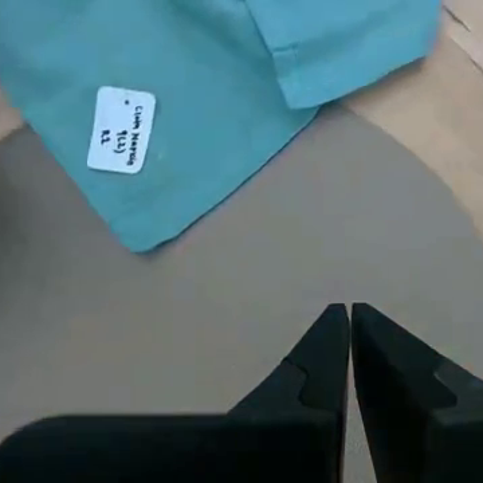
Operator: Looking at the gripper camera image, is the small white label wider than 66 millimetres?
Robot: no
Operator: which direction does the light blue napkin at (240, 62) need to be dragged to reach the small white label, right or left?
Robot: left
